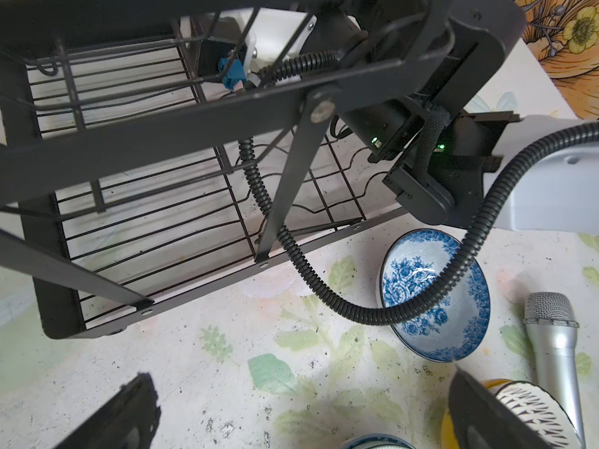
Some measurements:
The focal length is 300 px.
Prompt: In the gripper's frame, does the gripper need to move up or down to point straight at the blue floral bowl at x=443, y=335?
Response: down

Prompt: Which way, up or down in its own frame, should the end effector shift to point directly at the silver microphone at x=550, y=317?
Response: down

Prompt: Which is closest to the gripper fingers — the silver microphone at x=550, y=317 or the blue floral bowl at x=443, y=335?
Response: the blue floral bowl

